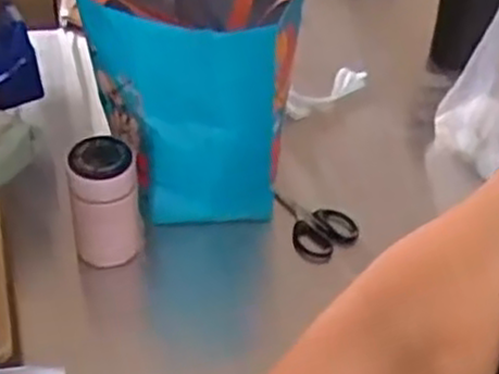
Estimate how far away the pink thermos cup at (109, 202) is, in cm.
77.2
